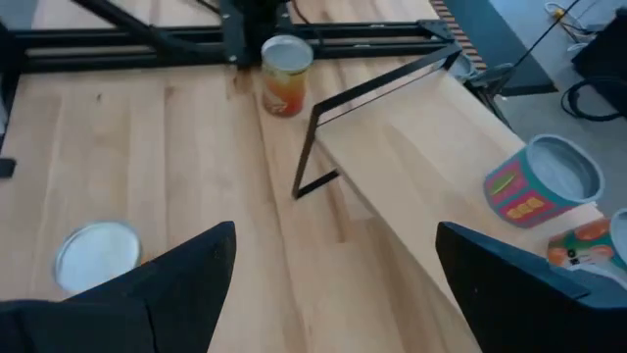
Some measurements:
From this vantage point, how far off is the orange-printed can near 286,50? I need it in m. About 0.430 meters
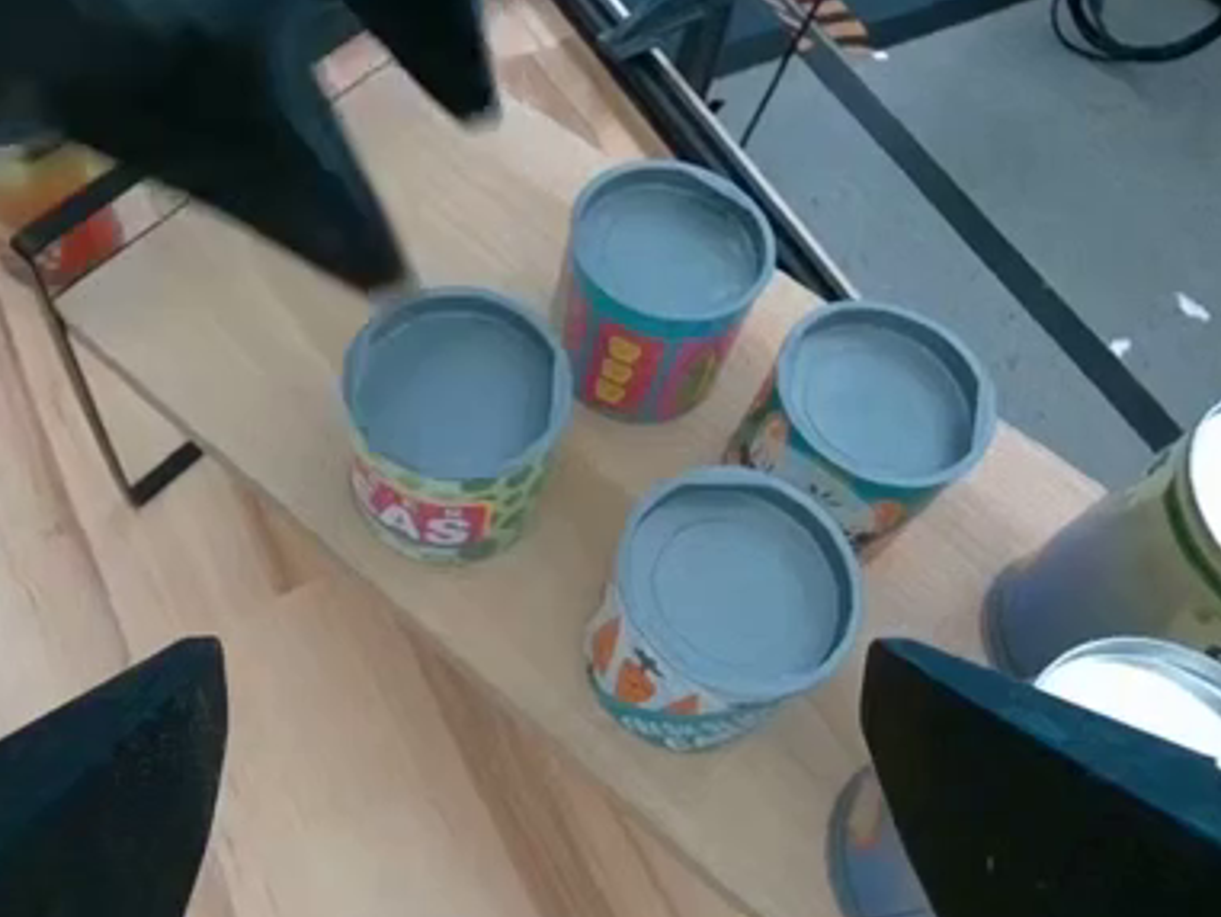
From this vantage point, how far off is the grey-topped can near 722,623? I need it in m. About 0.270 meters
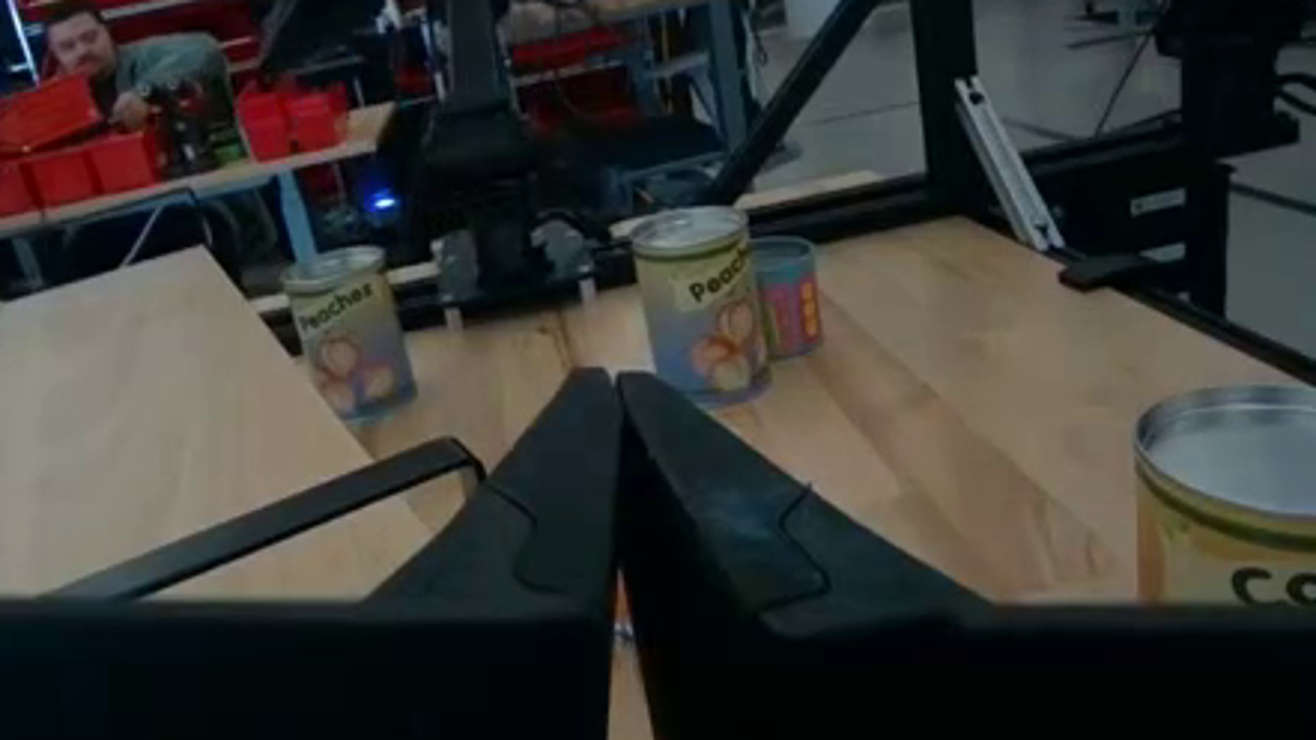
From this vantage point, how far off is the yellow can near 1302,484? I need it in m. About 0.248 meters
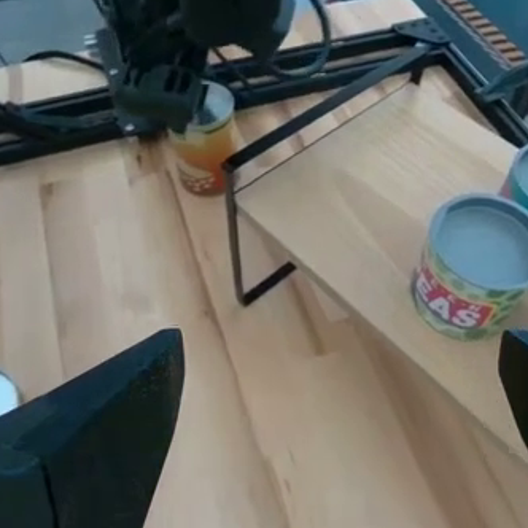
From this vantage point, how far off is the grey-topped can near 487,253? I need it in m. About 0.274 meters
